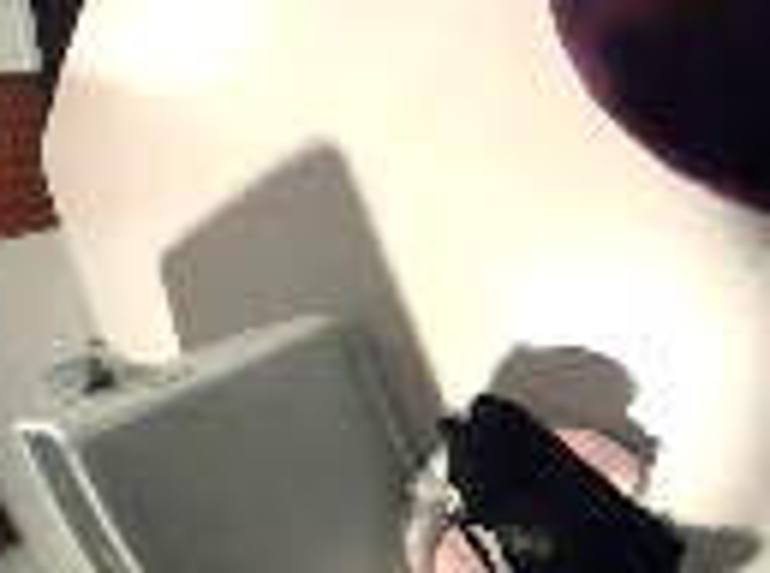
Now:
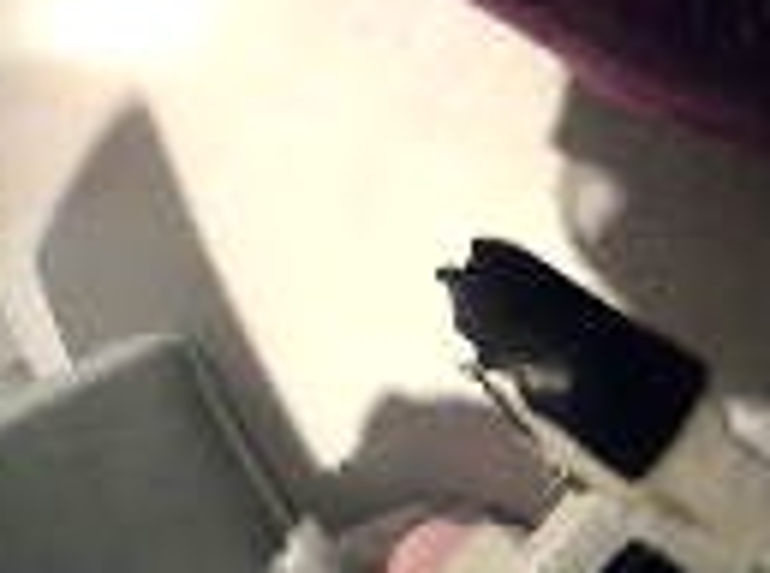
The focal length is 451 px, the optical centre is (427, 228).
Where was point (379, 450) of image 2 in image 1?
[501, 392]
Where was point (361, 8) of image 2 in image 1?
[527, 110]
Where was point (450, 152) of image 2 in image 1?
[576, 196]
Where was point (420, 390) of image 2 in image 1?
[544, 348]
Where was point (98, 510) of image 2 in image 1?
[288, 440]
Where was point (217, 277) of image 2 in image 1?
[387, 271]
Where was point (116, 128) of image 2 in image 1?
[298, 163]
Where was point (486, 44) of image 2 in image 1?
[601, 140]
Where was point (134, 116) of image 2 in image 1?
[322, 156]
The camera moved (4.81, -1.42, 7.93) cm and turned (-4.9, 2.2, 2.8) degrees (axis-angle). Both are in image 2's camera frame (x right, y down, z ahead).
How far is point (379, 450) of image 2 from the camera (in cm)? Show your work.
Same point in image 1: (501, 392)
Lens distortion: too large to triangulate
Depth by eye ≈ 14.3 cm
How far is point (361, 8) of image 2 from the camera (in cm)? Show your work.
Same point in image 1: (527, 110)
Lens distortion: too large to triangulate
Depth by eye ≈ 10.2 cm
